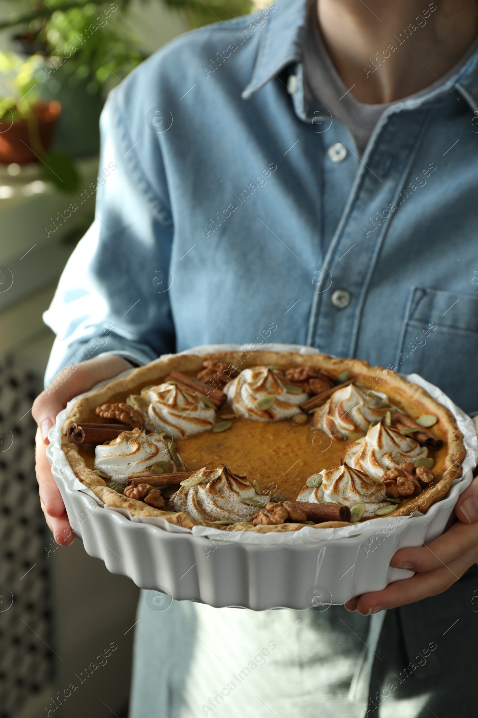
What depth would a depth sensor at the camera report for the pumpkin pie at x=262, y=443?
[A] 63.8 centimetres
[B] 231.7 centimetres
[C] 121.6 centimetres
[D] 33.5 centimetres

A

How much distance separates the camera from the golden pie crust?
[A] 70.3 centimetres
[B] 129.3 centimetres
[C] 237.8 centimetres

A

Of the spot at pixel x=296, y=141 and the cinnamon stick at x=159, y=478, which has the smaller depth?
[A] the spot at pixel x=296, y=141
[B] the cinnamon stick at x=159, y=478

B

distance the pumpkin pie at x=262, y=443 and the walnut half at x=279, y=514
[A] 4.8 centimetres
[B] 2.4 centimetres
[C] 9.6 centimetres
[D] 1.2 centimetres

C

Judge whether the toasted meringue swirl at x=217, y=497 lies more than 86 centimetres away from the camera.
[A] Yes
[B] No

B

